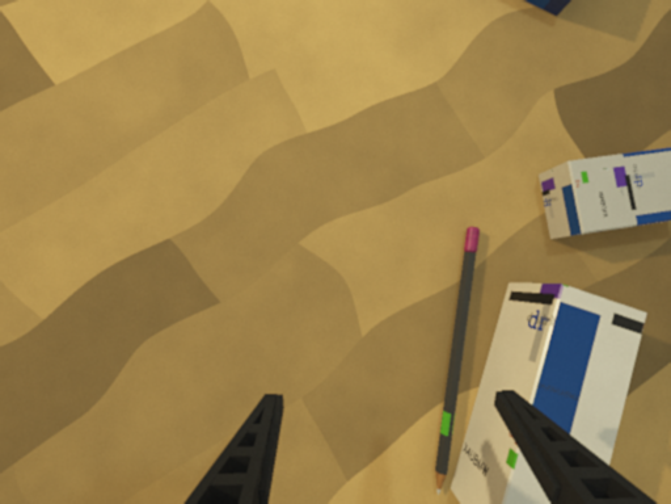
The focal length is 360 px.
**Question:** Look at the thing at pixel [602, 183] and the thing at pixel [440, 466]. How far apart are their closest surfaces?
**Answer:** 4.4 cm

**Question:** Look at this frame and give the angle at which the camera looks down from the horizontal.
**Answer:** 85°

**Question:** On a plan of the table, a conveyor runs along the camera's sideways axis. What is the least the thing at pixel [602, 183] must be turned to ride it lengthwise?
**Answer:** 9°

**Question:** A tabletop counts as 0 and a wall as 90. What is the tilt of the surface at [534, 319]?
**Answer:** 90°

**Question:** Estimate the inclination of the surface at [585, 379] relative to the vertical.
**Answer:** 90°

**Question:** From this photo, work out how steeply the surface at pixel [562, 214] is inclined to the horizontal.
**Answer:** 90°

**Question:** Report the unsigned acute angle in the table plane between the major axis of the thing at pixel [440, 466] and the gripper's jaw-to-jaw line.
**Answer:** 80°

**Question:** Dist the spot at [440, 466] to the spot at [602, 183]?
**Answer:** 17.6 cm

